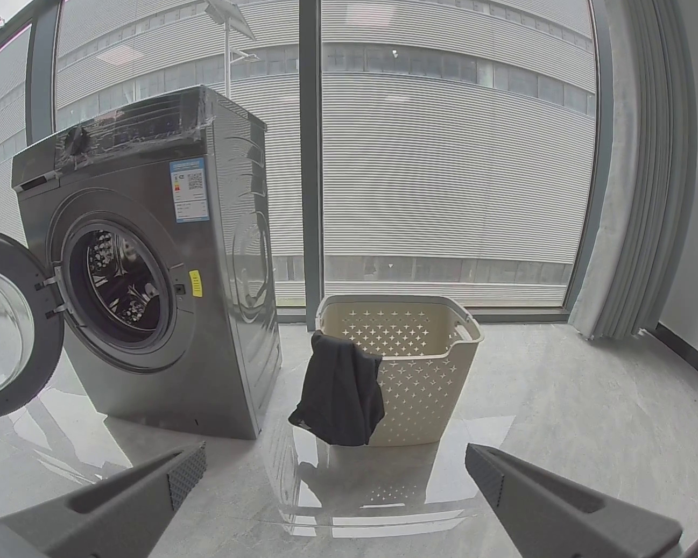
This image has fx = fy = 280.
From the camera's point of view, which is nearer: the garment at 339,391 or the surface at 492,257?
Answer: The garment at 339,391
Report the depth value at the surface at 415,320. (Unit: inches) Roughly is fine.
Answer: 32 inches
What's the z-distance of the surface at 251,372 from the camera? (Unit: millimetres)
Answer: 653 millimetres
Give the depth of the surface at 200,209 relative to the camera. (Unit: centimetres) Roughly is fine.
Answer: 45 centimetres
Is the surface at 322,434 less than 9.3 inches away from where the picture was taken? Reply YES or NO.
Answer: NO
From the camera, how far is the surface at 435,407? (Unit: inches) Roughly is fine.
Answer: 25 inches
